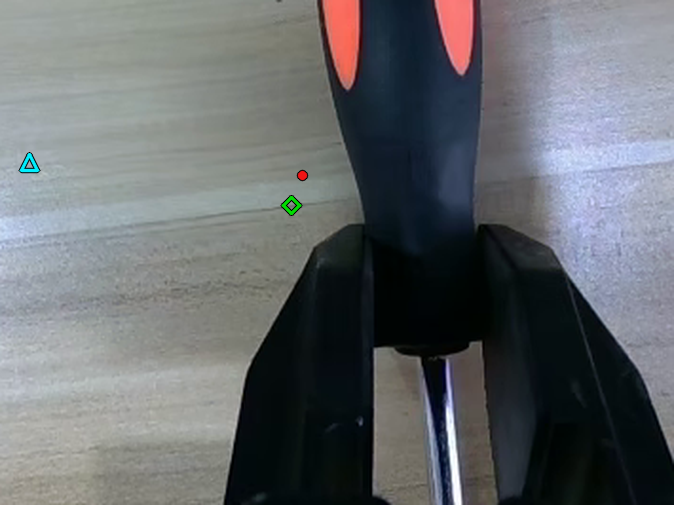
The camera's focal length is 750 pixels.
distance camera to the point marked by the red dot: 12.5 centimeters
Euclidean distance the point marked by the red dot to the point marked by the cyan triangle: 4.9 centimeters
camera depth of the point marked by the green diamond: 12.6 centimeters
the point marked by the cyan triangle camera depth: 13.3 centimeters
